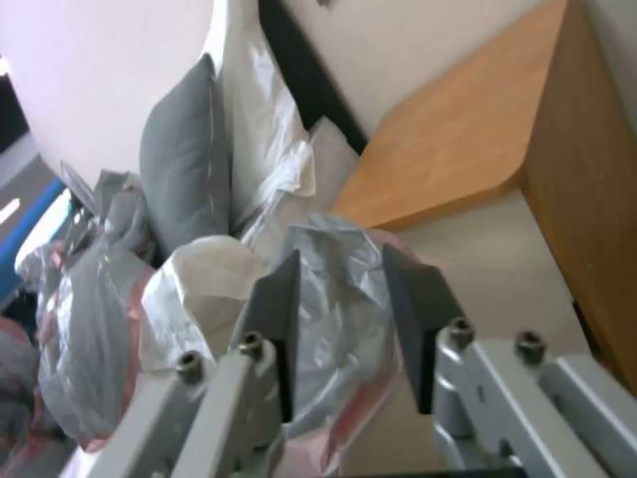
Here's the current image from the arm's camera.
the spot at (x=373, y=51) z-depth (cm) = 70.9
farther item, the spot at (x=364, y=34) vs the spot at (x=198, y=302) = spot at (x=364, y=34)
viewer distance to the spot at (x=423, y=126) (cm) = 55.5
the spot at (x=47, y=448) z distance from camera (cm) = 56.2
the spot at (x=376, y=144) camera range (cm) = 69.0
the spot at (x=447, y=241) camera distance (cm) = 43.6
